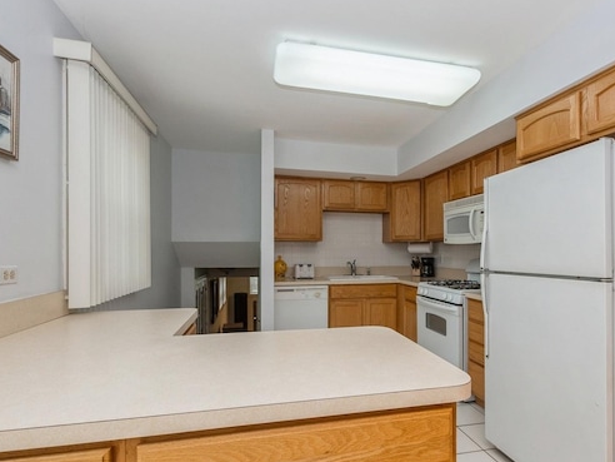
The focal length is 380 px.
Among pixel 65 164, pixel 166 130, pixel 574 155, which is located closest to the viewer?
pixel 574 155

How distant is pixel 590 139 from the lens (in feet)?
5.88

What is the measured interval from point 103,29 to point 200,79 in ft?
2.08

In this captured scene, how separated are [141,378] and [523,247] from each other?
6.03ft

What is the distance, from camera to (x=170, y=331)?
151cm

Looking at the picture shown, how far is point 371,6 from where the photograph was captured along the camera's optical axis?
1.80 m

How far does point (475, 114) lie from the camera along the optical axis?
263cm

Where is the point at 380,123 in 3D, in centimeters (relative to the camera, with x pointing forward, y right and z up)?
(335, 66, 96)

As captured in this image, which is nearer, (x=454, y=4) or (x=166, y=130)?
(x=454, y=4)

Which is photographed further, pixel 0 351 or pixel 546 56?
pixel 546 56

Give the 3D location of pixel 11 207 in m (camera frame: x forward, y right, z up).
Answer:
(1.58, -1.14, 0.09)

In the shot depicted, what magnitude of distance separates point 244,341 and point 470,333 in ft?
6.91

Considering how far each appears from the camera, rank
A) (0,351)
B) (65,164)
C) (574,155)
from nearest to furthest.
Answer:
(0,351) < (574,155) < (65,164)

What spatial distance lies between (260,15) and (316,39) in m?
0.33

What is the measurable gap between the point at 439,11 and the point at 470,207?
5.78ft

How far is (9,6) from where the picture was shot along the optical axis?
1579 millimetres

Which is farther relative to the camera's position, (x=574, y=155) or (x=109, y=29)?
(x=109, y=29)

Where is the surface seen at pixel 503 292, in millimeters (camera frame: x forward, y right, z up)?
(2048, 1116, -349)

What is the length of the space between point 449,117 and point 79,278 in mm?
2767

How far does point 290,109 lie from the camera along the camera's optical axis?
3.09 meters

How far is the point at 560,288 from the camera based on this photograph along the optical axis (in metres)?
1.65

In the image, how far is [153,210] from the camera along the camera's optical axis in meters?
3.64

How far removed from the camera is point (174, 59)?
2.38 m
